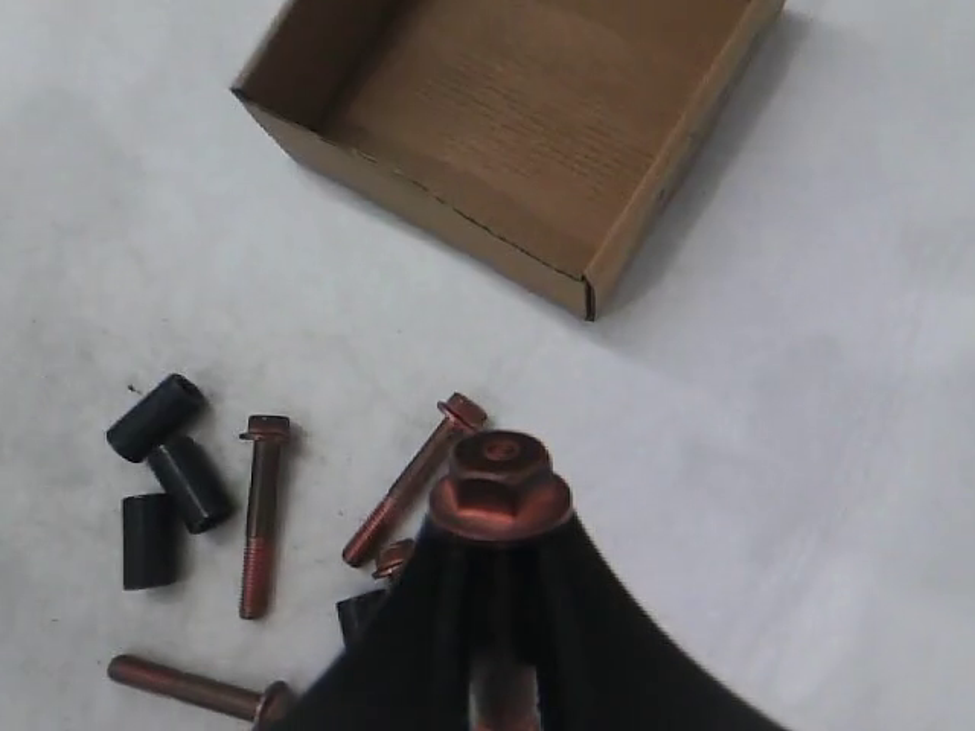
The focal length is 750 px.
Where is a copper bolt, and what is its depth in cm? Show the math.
Location: (465, 418)
Edges: (342, 553), (471, 403)
Apparent span = sqrt((471 - 342)**2 + (553 - 403)**2) = 198 px
True span ~ 7.2 cm
Depth = focal length * true span / apparent span = 750 * 7.2 / 198 = 27.3 cm
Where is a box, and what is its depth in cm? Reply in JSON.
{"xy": [529, 130], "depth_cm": 29.8}
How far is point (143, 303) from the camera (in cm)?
30.4
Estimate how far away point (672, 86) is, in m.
0.294
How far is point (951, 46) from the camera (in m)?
0.276
